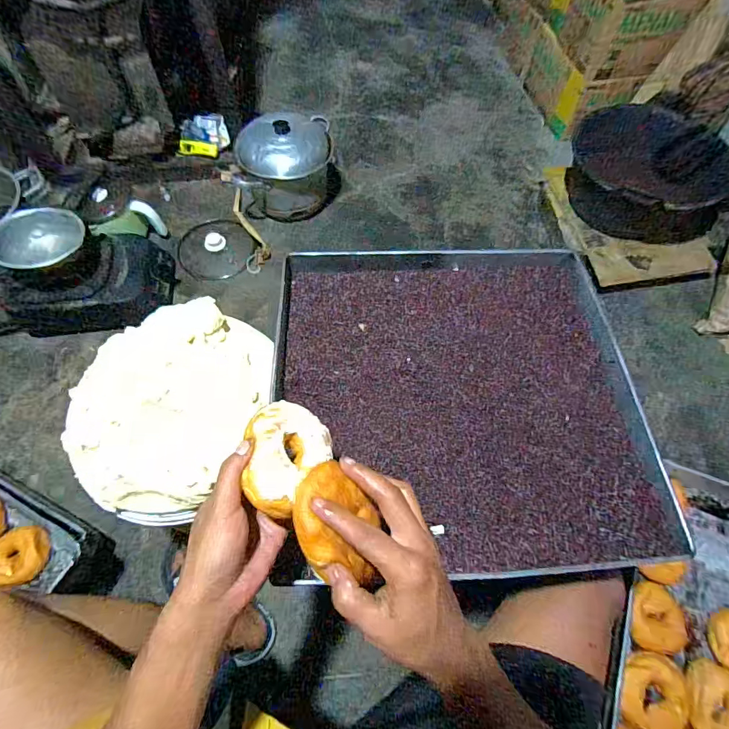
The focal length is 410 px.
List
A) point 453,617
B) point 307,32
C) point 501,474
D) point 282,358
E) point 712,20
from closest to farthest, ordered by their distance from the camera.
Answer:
point 453,617, point 501,474, point 282,358, point 712,20, point 307,32

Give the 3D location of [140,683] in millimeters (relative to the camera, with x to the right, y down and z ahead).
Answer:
(-156, 223, 288)

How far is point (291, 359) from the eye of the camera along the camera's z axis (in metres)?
0.583

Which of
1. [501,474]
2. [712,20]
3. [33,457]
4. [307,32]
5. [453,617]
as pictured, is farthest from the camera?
[307,32]

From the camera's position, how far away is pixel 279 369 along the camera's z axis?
1.893ft

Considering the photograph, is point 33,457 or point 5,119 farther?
point 5,119

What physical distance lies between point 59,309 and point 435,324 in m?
0.933

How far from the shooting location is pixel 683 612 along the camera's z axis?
685mm

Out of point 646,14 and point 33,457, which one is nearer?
point 33,457

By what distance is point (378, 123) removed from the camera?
1.455 m

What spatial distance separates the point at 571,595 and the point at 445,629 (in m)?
0.391

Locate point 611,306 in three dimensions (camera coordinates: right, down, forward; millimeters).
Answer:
(660, -154, 1107)

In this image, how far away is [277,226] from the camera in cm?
122.1

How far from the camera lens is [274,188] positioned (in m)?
1.182

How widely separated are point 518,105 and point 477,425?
1511 millimetres

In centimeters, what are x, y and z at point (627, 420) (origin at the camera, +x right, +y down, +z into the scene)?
(34.4, 7.4, 53.9)

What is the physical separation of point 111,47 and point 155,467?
121.4 cm

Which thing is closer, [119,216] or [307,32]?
[119,216]

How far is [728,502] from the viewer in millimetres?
776

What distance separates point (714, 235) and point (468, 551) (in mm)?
1243

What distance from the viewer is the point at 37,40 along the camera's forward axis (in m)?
1.124

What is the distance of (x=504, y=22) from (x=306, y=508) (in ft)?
6.786

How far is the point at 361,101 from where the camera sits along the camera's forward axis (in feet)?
4.994
